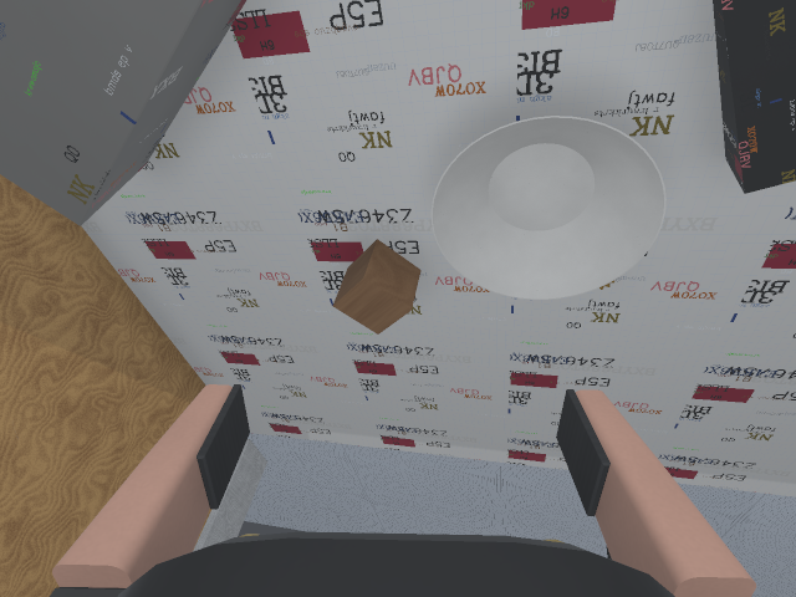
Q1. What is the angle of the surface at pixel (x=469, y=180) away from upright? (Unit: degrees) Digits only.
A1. 46

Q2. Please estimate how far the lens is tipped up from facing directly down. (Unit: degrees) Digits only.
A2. 48

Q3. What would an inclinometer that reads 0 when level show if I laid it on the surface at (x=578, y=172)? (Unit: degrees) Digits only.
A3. 0

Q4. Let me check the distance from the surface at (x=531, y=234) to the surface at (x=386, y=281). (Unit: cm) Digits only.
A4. 12.6

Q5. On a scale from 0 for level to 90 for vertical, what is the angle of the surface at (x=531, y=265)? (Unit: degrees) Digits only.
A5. 46

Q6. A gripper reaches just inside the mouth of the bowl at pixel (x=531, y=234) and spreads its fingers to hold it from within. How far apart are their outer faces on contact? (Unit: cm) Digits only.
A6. 15.1

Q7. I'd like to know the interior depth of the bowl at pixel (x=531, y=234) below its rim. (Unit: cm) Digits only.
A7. 4.0

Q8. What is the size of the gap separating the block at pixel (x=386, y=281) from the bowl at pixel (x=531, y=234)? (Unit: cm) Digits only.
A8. 5.7

